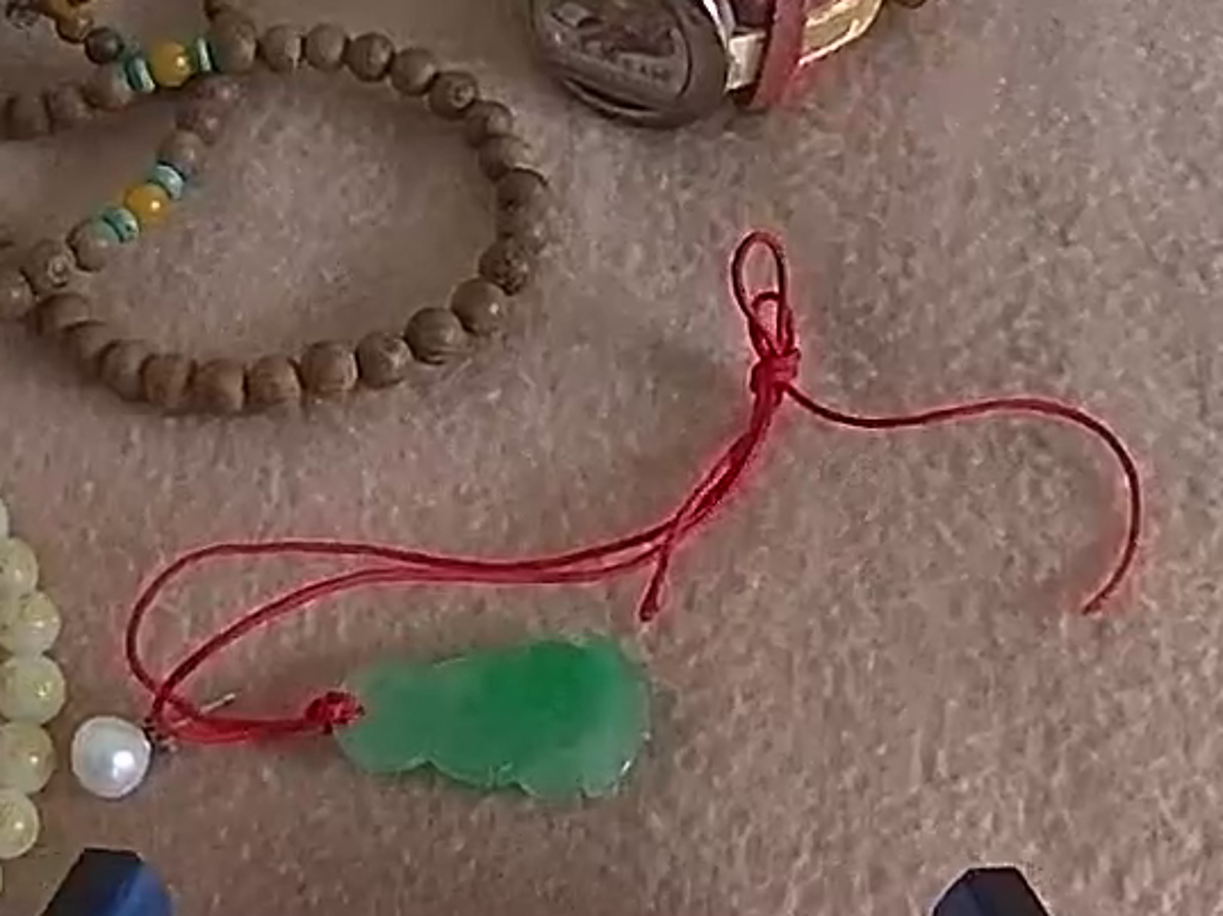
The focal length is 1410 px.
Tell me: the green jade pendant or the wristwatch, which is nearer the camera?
the green jade pendant

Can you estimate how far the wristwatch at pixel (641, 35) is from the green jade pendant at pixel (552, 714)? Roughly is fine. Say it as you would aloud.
nine centimetres

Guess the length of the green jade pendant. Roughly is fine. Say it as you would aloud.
three centimetres

